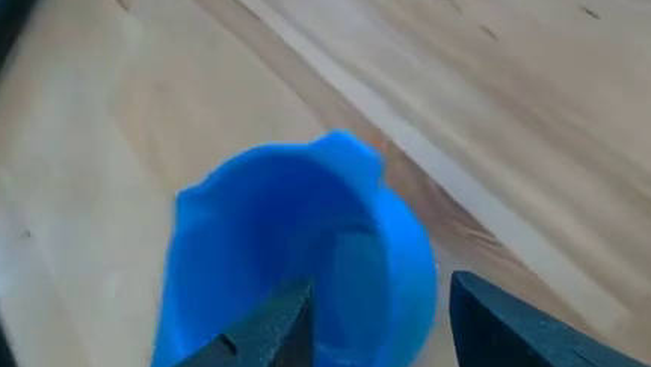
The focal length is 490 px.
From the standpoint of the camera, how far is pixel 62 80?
284 mm

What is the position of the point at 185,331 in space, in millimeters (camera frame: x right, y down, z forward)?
(-41, 44, 144)

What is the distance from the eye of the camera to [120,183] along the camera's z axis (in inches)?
9.55

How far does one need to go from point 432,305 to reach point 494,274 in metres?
0.02

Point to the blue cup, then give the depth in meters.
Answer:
[351, 286], 0.163 meters

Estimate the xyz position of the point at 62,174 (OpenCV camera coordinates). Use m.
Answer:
(-0.143, -0.005, 0.271)

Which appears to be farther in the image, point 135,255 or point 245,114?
point 135,255

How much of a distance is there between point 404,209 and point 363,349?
0.05 meters

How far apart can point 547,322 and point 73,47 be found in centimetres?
28.9

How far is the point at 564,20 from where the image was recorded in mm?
142

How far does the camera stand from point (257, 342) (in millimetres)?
70

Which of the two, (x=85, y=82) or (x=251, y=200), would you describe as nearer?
(x=251, y=200)

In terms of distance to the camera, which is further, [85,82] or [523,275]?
[85,82]

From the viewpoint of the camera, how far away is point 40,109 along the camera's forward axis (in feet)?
0.96

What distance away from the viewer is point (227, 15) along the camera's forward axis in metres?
0.22

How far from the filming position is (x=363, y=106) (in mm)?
174

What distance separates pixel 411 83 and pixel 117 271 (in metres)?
0.16

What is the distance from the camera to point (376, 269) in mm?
159
